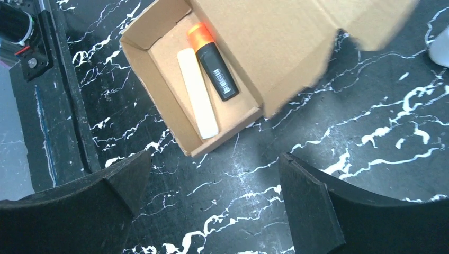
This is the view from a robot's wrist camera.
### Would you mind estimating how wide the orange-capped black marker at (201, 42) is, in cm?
I'd say 2.7 centimeters.

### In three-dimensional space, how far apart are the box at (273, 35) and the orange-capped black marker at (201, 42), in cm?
That's roughly 11.8 centimeters.

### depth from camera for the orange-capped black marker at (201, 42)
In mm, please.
It's 291 millimeters away.

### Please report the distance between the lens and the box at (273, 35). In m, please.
0.203 meters, roughly.

